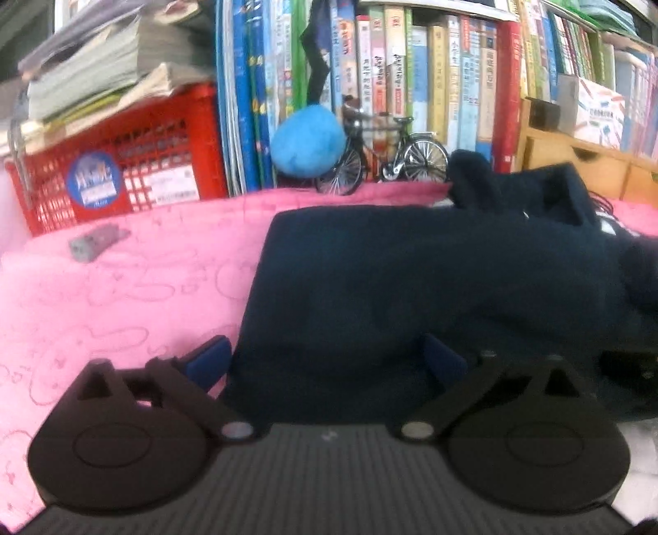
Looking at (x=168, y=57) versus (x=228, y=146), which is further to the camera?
(x=228, y=146)

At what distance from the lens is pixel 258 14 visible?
8.74 inches

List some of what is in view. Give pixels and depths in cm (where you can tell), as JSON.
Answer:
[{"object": "red crate", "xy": [114, 173], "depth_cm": 28.8}, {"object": "dark navy garment", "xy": [431, 288]}, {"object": "model bicycle", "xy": [386, 152], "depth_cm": 33.0}, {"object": "blue plush ball", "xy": [307, 141], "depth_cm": 26.8}, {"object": "pink blanket", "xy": [123, 296], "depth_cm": 20.1}]

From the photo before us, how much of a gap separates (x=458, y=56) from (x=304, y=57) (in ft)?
0.609

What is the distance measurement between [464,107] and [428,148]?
3.07 inches

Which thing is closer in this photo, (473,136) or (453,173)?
(453,173)

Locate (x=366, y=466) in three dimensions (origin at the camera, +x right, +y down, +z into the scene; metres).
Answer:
(0.007, 0.037, 0.049)

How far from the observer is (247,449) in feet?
0.172

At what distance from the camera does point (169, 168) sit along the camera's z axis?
292 mm

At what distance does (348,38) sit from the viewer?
0.868 ft

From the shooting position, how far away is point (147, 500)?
34 mm

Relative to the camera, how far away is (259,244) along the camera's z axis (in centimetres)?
25.0

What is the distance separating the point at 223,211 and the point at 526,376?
29.1cm

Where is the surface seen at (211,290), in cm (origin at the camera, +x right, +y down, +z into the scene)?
(-8.3, 1.7, 20.5)

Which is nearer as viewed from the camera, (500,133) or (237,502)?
(237,502)

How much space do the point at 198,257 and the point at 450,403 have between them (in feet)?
0.741

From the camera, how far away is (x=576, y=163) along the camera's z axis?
305mm

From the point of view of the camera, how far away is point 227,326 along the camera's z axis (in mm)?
177
